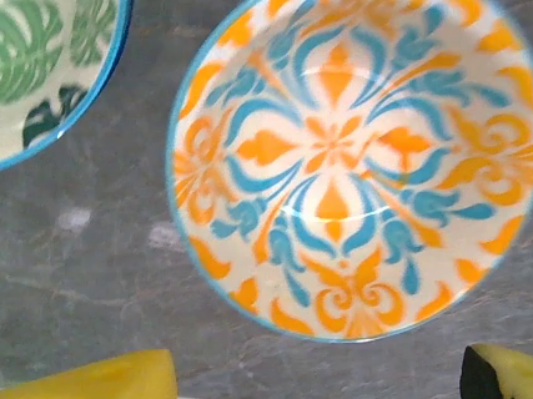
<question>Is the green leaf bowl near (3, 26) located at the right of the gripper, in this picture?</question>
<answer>Nope.</answer>
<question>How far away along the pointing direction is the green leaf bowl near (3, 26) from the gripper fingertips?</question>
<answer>10.4 centimetres.</answer>
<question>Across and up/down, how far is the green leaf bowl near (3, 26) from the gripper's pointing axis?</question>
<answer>Left: 10.8 centimetres; up: 5.0 centimetres.</answer>
